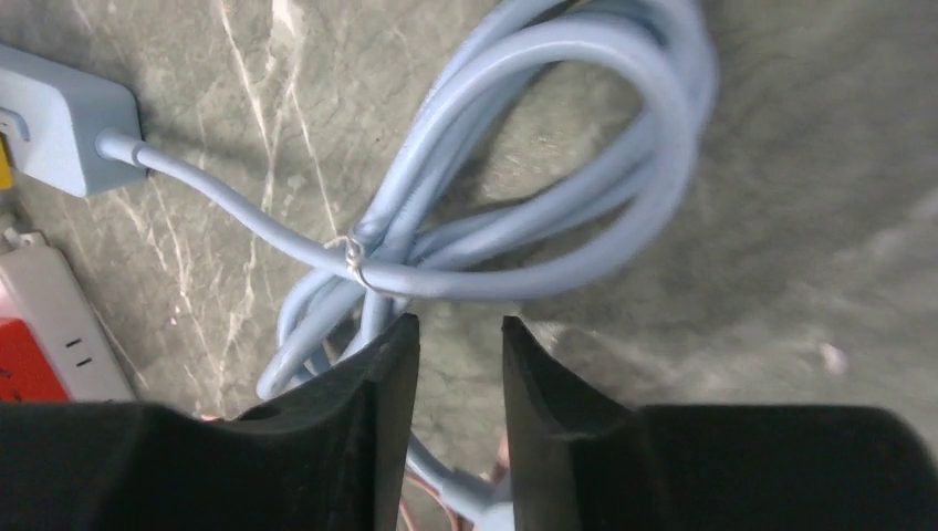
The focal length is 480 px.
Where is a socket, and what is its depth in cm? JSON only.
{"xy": [63, 104], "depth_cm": 17.4}
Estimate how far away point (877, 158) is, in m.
0.103
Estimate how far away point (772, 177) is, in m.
0.113
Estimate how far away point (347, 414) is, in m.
0.072
